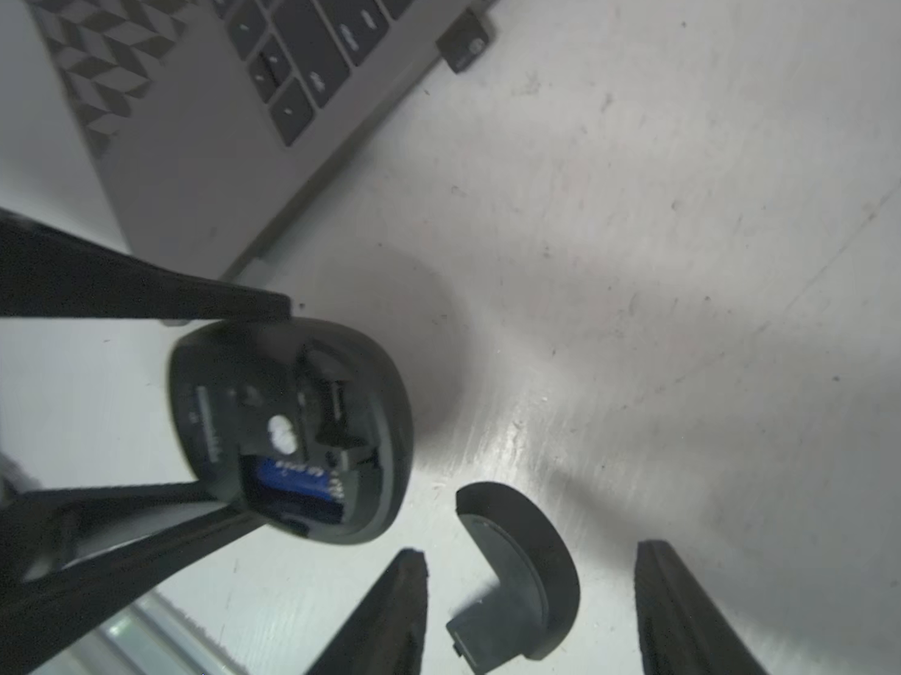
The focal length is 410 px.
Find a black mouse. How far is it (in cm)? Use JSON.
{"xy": [291, 431], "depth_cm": 12.7}
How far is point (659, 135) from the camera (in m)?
0.112
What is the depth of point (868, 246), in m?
0.097
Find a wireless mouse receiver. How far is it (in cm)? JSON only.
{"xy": [465, 39], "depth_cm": 12.7}
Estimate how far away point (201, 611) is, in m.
0.190
